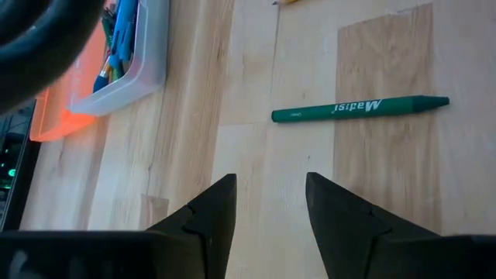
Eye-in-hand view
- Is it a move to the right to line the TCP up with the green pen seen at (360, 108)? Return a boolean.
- True
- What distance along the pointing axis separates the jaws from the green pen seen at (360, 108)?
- 0.029 m ahead.
